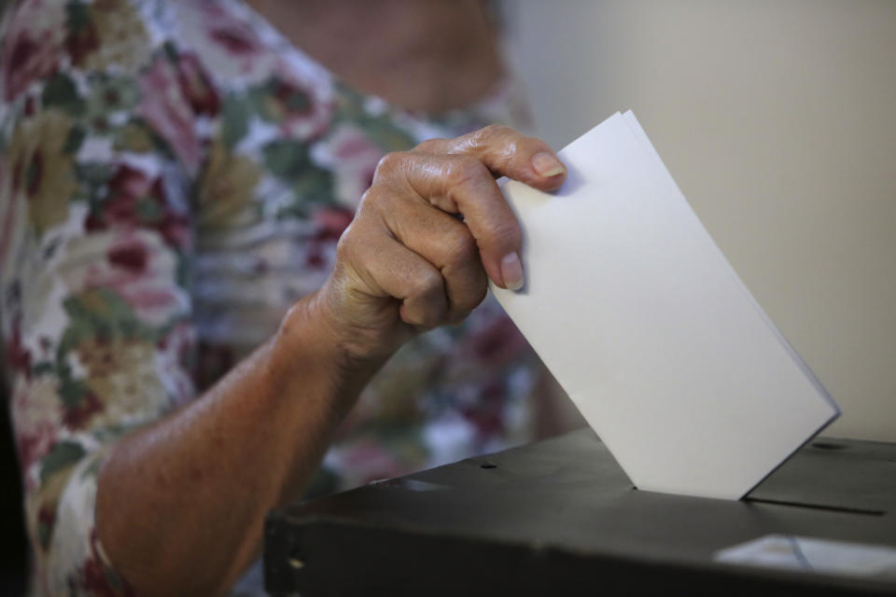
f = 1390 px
Question: How much more distant from the viewpoint is the spot at (58, 163) than the spot at (630, 257)?
[A] 20 cm
[B] 33 cm
Answer: [B]

Question: How much more distant from the viewpoint is the spot at (119, 224) than the spot at (554, 346)?
[A] 63 cm
[B] 30 cm
Answer: [B]

Question: is the folded white envelope closer than 40 cm to the camera
[A] No
[B] Yes
Answer: [A]

Question: What's the z-distance of the ballot box slot from the camera?
[A] 142 cm
[B] 66 cm
[C] 97 cm
[D] 208 cm
Answer: [B]

Question: Determine the distance from the folded white envelope near (654, 325) to the ballot box slot near (815, 506).
[A] 6 cm
[B] 21 cm
[C] 11 cm
Answer: [C]

